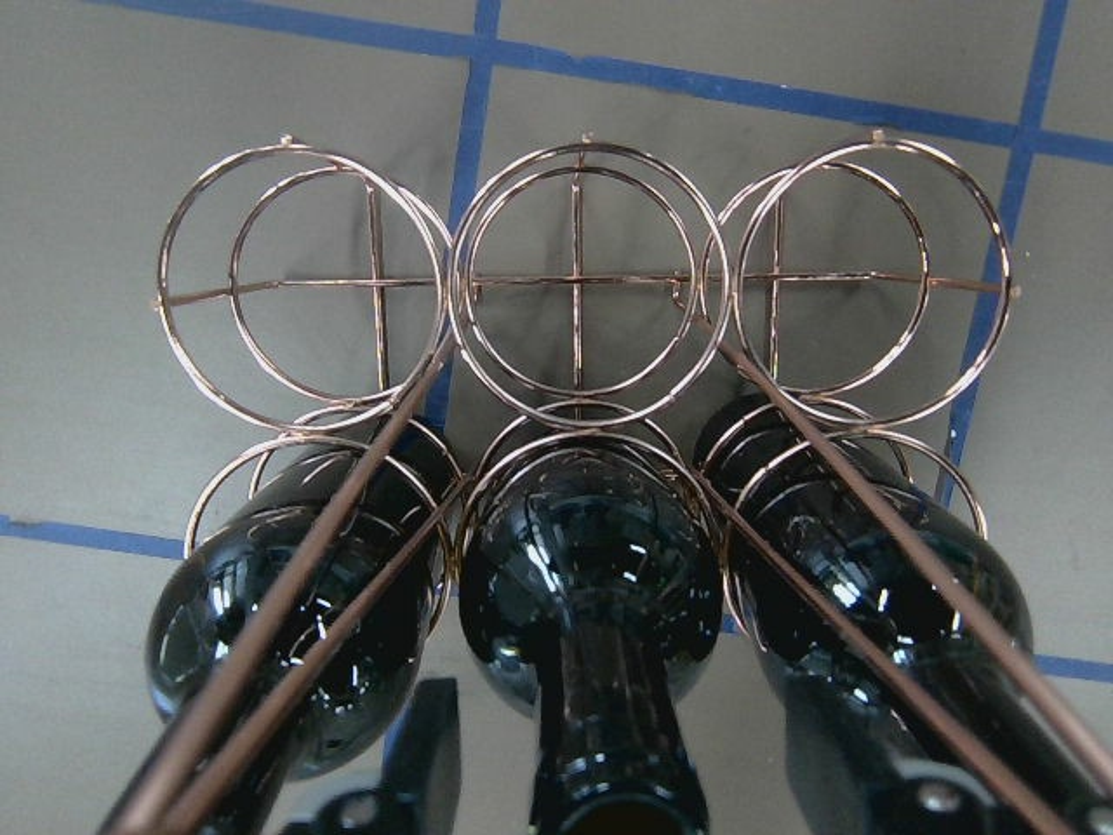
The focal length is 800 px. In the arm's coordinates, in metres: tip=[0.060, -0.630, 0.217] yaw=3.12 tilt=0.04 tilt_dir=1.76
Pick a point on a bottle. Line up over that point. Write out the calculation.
Bottle: at (588, 583)
Where the gripper would land: (621, 714)
Error right in the image ≈ -0.004 m
Error up in the image ≈ 0.018 m
Image right, in the arm's axes = (cos(yaw), sin(yaw)) = (cos(3.12), sin(3.12)) = (-1.000, 0.022)
Image up, in the arm's axes = (-sin(yaw), cos(yaw)) = (-0.022, -1.000)
Move = error right × image right + error up × image up = -0.004 × (-1.000, 0.022) + 0.018 × (-0.022, -1.000) = (0.004, -0.018) m
Goal = tip + move = (0.060, -0.630) + (0.004, -0.018) = (0.064, -0.648) m
Distance to move = √(0.004² + (-0.018)²) = 0.018 m
Already lined up (within 0.02 m)? 0.018 < 0.02, so yes
